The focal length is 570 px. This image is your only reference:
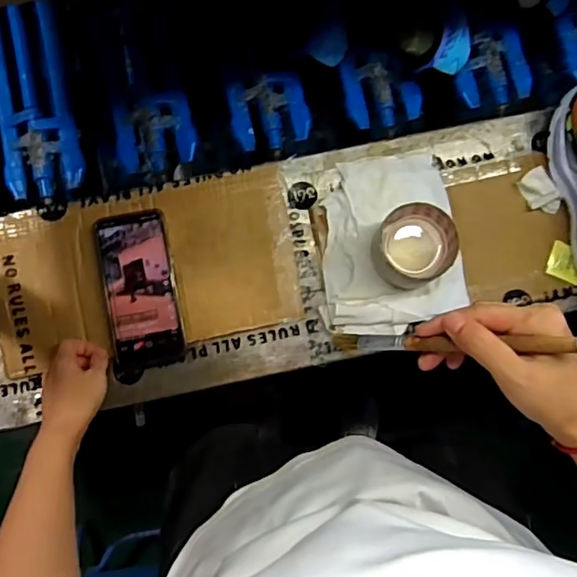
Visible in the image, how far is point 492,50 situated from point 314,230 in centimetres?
32.0

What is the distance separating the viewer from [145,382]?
63.1 centimetres

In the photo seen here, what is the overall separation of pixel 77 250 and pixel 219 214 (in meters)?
0.163

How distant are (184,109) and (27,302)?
0.290 m

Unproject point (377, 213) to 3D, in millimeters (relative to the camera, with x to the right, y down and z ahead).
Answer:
(100, -83, 630)

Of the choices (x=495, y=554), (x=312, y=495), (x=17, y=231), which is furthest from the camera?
(x=17, y=231)

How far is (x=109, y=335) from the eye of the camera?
62.2 centimetres

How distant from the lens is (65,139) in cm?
68.2

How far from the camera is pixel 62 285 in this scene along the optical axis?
2.052 feet

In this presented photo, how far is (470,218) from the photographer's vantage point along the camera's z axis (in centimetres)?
64.4

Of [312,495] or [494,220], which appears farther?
[494,220]

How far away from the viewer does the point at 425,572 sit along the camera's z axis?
254 mm

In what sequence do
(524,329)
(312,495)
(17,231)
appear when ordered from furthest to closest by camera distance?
(17,231) → (312,495) → (524,329)

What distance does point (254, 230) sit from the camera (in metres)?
0.633

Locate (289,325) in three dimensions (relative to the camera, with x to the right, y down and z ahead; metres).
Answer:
(0.001, 0.041, 0.631)

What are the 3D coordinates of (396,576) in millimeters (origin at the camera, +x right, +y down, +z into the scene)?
(48, 128, 252)

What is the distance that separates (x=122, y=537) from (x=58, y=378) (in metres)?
0.871

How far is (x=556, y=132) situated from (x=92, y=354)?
56.4cm

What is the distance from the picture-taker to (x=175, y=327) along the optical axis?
24.16 inches

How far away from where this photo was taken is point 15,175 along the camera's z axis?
0.678m

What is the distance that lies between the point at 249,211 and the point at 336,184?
10.4 cm

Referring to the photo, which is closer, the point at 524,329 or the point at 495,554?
the point at 495,554

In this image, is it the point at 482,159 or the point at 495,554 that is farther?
the point at 482,159
